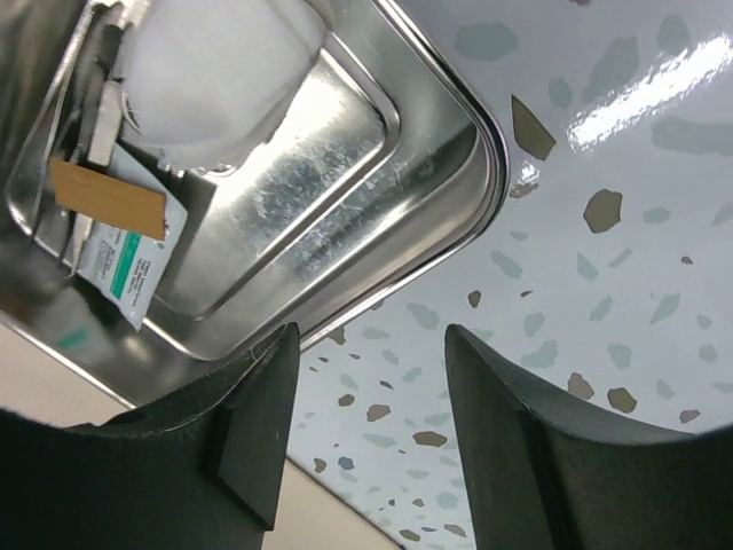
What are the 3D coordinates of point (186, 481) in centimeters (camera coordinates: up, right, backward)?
(-2.8, -2.6, -6.2)

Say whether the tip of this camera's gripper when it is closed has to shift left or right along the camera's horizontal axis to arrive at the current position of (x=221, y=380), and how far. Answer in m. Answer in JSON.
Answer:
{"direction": "left", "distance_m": 0.031}

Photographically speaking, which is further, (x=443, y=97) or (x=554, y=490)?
(x=443, y=97)

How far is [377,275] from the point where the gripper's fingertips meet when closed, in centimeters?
7.2

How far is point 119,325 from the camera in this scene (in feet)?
0.864

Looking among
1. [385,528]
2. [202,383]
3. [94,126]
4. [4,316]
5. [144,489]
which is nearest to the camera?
[144,489]

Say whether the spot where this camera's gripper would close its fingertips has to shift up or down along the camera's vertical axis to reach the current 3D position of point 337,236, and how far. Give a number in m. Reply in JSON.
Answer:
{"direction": "up", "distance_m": 0.039}

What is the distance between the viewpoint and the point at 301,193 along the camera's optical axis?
200mm

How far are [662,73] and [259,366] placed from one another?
0.518ft

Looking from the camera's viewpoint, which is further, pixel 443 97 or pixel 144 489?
pixel 443 97

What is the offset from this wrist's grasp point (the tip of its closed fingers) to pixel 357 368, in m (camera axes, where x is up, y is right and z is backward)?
(-0.032, -0.009, -0.110)

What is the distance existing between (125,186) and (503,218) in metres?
0.167

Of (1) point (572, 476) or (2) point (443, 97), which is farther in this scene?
(2) point (443, 97)

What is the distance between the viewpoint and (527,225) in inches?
7.43

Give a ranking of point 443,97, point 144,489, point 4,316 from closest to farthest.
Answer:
point 144,489 → point 443,97 → point 4,316

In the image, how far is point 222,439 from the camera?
75mm

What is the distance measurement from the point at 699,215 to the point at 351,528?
0.329 metres

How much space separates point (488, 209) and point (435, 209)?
0.076ft

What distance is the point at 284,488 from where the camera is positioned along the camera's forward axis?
0.346 meters

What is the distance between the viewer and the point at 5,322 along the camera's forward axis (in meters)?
0.229

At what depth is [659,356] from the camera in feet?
0.703

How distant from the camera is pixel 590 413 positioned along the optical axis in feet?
0.252

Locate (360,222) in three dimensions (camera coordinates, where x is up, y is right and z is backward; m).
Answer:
(0.027, -0.007, -0.203)

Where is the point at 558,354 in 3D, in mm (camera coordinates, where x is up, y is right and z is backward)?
(-36, 92, -225)

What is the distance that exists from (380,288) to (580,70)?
0.401 ft

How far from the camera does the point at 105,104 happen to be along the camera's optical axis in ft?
0.628

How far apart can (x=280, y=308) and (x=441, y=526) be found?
8.81 inches
